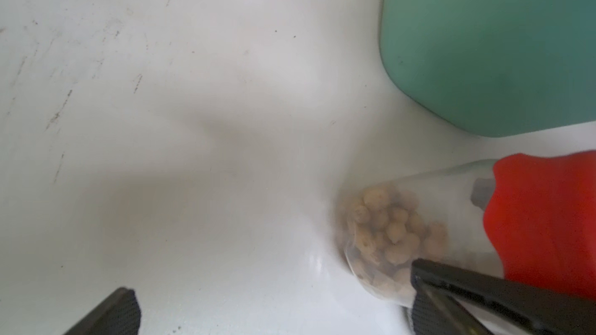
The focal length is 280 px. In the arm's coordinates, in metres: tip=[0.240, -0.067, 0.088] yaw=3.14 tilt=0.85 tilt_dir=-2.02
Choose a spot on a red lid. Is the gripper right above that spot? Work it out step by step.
Red lid: at (572, 227)
Where the gripper would land: (218, 271)
Error right in the picture ≈ 0.078 m
Error up in the picture ≈ 0.022 m
Picture right, in the arm's axes = (cos(yaw), sin(yaw)) = (cos(3.14), sin(3.14)) = (-1.000, 0.002)
Picture up, in the arm's axes = (-sin(yaw), cos(yaw)) = (-0.002, -1.000)
Move = error right * picture right + error up * picture up = 0.078 * (-1.000, 0.002) + 0.022 * (-0.002, -1.000) = (-0.078, -0.022) m
Goal = tip + move = (0.240, -0.067) + (-0.078, -0.022) = (0.162, -0.089) m
Length of the move = sqrt((-0.078)^2 + (-0.022)^2) = 0.081 m
Lined up (within 0.02 m)? 0.081 >= 0.02, so no
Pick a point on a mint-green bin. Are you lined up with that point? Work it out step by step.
Mint-green bin: at (528, 14)
Where the gripper would land: (218, 271)
Error right in the picture ≈ 0.143 m
Error up in the picture ≈ 0.131 m
Picture right, in the arm's axes = (cos(yaw), sin(yaw)) = (cos(3.14), sin(3.14)) = (-1.000, 0.002)
Picture up, in the arm's axes = (-sin(yaw), cos(yaw)) = (-0.002, -1.000)
Move = error right * picture right + error up * picture up = 0.143 * (-1.000, 0.002) + 0.131 * (-0.002, -1.000) = (-0.143, -0.131) m
Goal = tip + move = (0.240, -0.067) + (-0.143, -0.131) = (0.097, -0.198) m
Length of the move = sqrt((-0.143)^2 + (-0.131)^2) = 0.194 m
Lined up (within 0.02 m)? 0.194 >= 0.02, so no
